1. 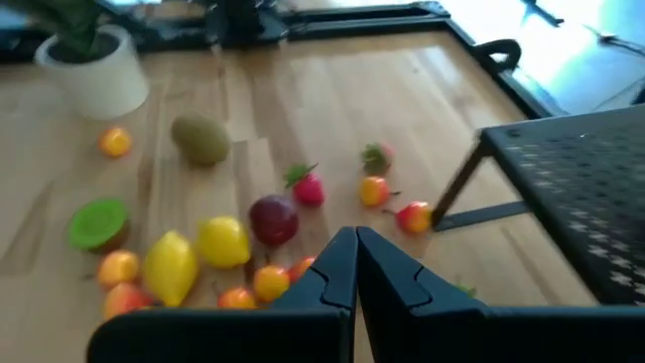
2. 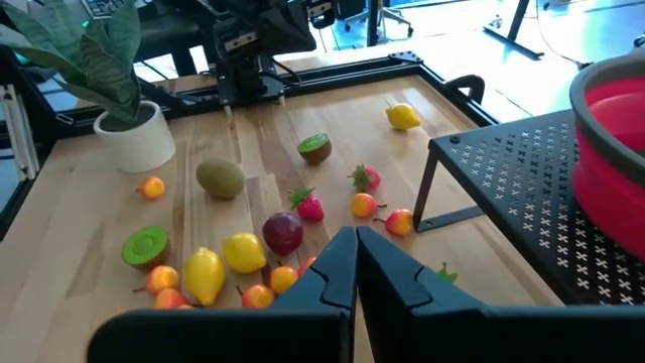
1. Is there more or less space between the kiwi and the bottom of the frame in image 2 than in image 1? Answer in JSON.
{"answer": "less"}
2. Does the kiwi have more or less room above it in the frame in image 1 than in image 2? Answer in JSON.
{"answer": "less"}
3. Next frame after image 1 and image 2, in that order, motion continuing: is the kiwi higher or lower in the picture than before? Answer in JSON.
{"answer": "lower"}
